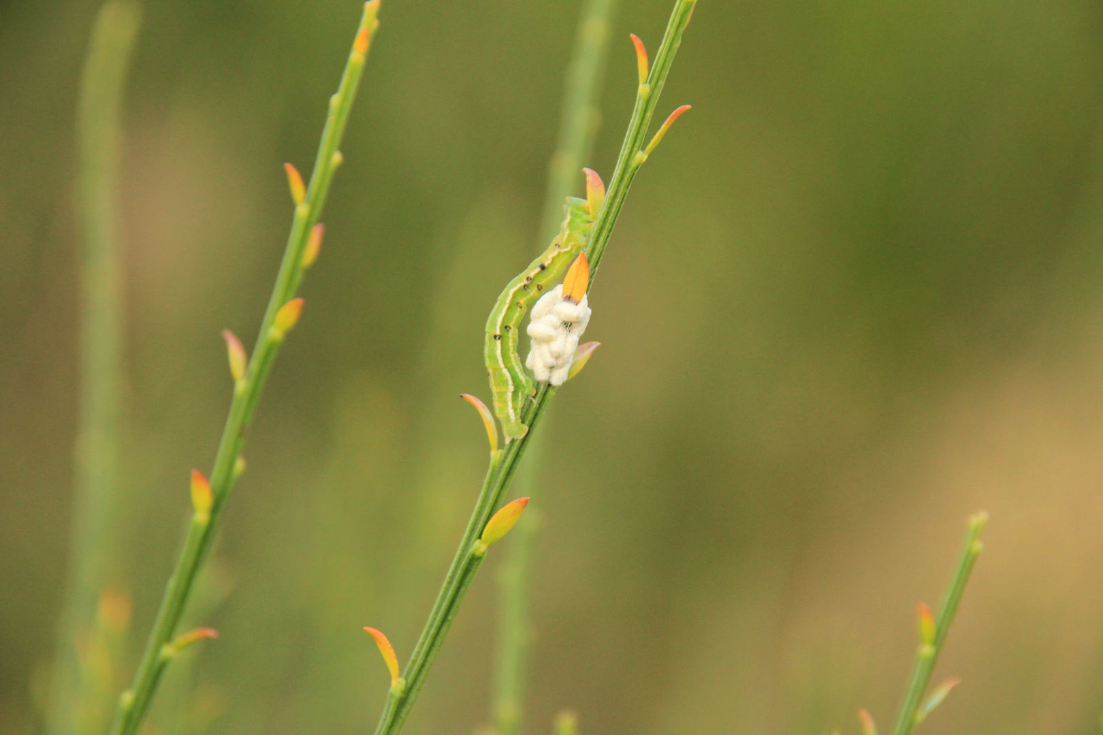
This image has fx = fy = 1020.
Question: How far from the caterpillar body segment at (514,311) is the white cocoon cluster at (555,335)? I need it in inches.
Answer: about 0.5 in

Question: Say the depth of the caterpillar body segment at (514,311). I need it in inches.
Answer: about 3.5 in

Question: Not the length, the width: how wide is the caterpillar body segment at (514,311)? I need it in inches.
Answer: about 0.1 in

